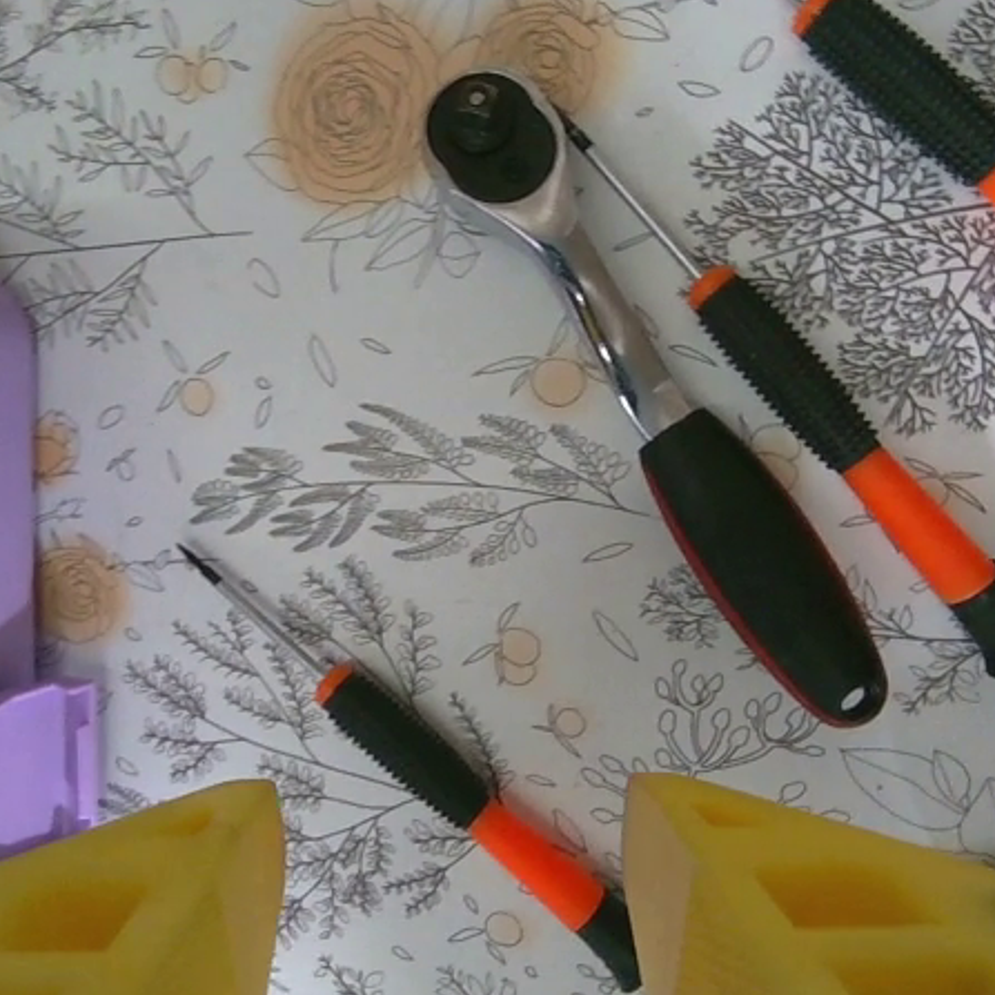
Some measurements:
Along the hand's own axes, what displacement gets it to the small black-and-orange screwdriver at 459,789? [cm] 0.3 right / 7.3 down / 7.9 forward
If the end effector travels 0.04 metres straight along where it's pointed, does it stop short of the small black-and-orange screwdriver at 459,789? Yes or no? yes
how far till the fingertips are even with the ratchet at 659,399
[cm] 9.7
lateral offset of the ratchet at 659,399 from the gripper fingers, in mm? 43 right
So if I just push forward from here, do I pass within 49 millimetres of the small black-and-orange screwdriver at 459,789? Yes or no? no
